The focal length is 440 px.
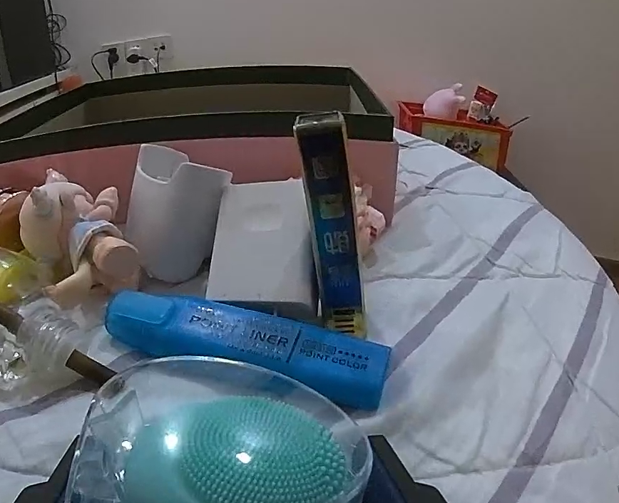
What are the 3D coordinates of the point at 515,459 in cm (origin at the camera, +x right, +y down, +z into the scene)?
(6.4, 5.7, 11.0)

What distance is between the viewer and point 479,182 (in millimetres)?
305

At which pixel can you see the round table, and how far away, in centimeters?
(558,284), 19.5 centimeters

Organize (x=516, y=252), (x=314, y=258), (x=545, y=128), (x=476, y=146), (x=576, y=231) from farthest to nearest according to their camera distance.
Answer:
(x=576, y=231), (x=545, y=128), (x=476, y=146), (x=516, y=252), (x=314, y=258)

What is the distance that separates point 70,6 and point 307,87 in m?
1.318

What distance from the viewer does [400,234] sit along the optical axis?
8.95 inches

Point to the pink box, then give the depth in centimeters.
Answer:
[163, 130], 21.3 centimeters

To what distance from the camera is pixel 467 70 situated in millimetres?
1331

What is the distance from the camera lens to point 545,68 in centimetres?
129.9

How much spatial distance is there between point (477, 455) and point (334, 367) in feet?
0.168

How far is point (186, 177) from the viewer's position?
17.4 cm

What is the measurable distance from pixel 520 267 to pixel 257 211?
13.4 cm

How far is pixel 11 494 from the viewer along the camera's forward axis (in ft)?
0.288

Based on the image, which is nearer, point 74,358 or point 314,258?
point 74,358

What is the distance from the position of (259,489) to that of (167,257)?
0.406 feet

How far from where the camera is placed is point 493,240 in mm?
228

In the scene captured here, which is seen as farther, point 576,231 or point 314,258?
point 576,231

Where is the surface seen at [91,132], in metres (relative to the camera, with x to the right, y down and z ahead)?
(-0.114, -0.069, 0.213)

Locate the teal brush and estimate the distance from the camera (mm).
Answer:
(229, 478), 78 mm

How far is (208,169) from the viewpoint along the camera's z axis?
0.578ft
